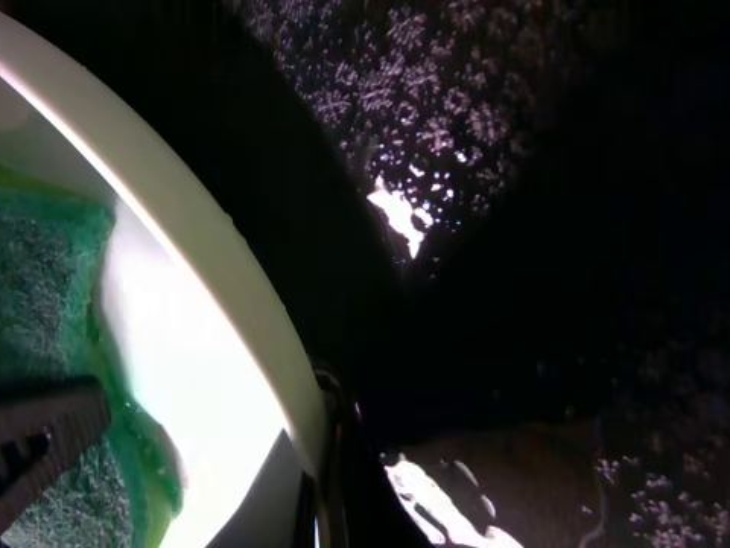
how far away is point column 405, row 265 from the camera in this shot ~7.5 centimeters
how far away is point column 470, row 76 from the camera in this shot ~6.0 centimeters
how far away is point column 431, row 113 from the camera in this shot ~6.4 centimeters
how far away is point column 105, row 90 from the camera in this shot ~7.1 centimeters
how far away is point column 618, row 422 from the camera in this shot ~7.3 centimeters
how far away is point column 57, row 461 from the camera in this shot ~10.0 centimeters
